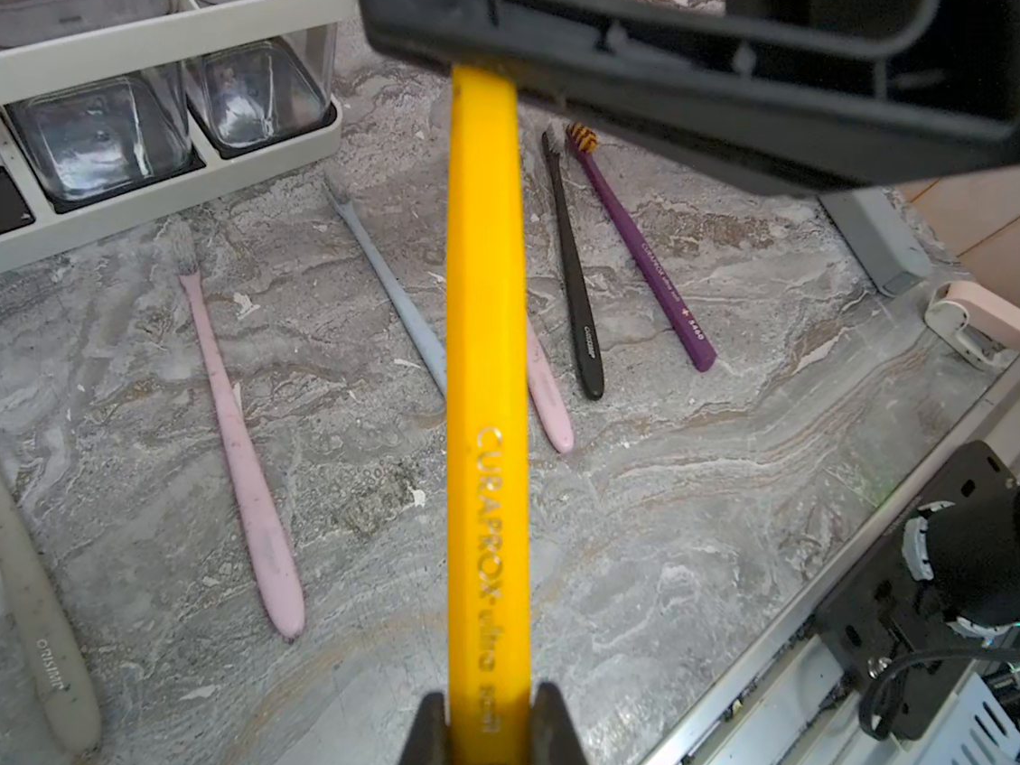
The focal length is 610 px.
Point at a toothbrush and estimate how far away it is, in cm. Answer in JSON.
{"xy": [266, 538], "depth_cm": 25.1}
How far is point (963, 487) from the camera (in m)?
0.39
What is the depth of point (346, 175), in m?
0.35
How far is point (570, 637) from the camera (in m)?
0.28
